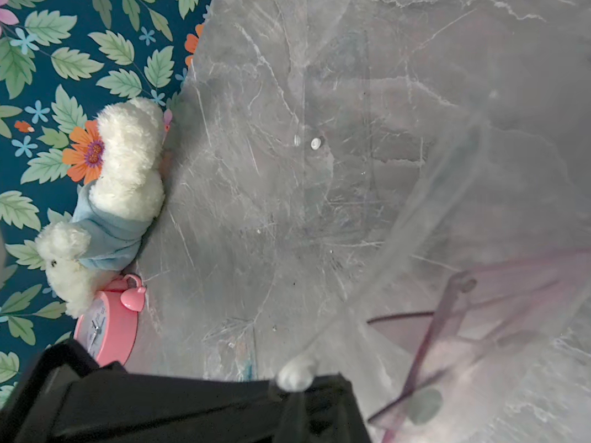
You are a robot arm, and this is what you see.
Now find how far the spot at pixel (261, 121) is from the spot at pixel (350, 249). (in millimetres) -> 218
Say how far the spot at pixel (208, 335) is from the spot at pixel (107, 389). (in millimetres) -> 339
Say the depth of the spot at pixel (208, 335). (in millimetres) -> 442
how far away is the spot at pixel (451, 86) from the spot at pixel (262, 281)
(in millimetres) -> 258
